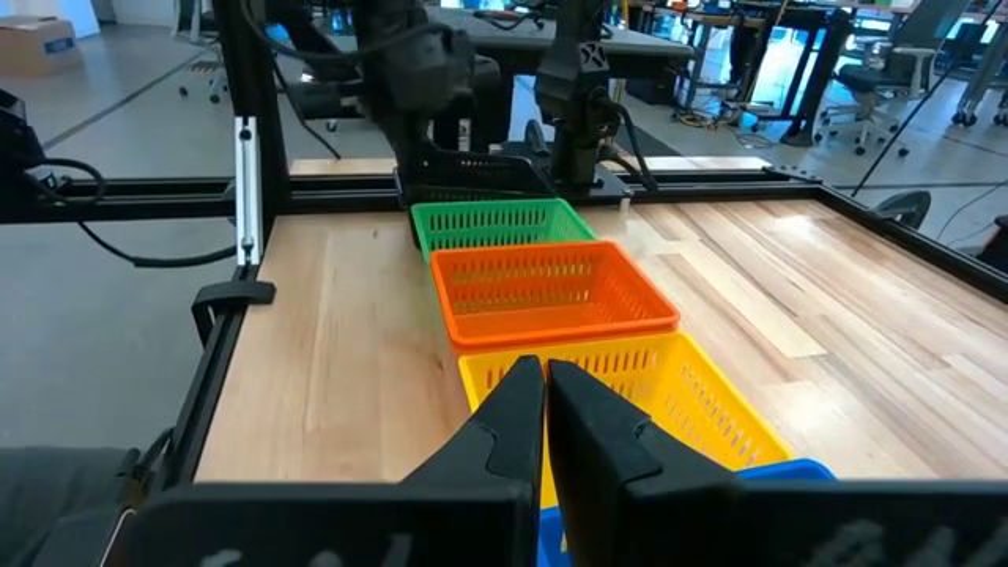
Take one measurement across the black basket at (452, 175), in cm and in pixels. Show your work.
Real size ≈ 16.2 cm
Opposite edges: (396, 182), (538, 170)
Size in pixels = √((538 - 396)² + (182 - 170)²) = 143 px
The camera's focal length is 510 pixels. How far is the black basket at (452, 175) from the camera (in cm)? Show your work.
Depth = focal length × real size / size in pixels = 510 × 16.2 / 143 = 57.8 cm
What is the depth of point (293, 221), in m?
0.551
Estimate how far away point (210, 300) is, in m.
0.412
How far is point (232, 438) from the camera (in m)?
0.308
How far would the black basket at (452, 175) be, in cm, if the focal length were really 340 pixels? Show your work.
Depth = focal length × real size / size in pixels = 340 × 16.2 / 143 = 38.5 cm
